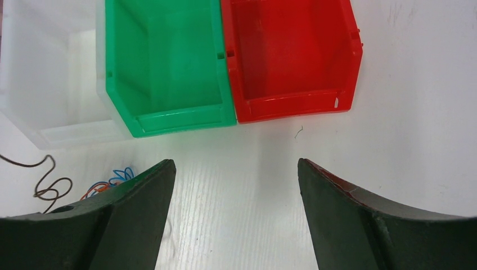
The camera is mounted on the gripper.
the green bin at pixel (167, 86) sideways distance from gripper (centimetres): 8.8 to the left
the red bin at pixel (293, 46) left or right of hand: right
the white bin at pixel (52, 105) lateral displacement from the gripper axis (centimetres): 23.0 to the left
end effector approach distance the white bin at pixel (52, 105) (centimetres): 13.8
